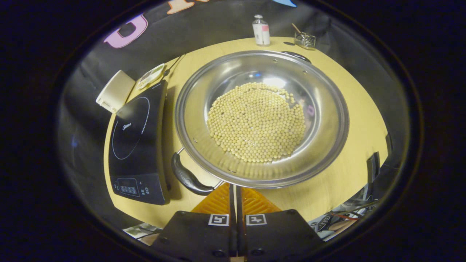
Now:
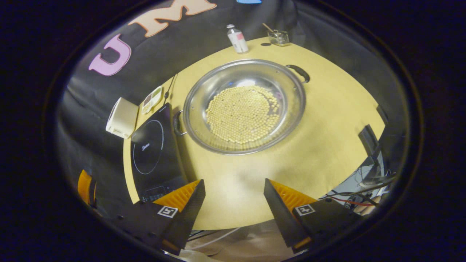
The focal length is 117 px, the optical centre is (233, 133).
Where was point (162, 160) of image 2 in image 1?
[139, 147]
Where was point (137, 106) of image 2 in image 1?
[134, 81]
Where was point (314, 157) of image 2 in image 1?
[322, 176]
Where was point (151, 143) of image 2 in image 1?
[133, 124]
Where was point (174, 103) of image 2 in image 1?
[171, 82]
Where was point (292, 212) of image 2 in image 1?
on the gripper
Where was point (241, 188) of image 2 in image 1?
hidden
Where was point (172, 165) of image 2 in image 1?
[149, 155]
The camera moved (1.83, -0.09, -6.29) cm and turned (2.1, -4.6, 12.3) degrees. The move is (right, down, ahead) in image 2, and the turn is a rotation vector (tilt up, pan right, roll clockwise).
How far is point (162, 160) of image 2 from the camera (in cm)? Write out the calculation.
In image 1: (139, 147)
Lens distortion: too large to triangulate
Depth ≈ 27.0 cm
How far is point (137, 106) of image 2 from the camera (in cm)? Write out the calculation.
In image 1: (134, 81)
Lens distortion: too large to triangulate
Depth ≈ 54.2 cm
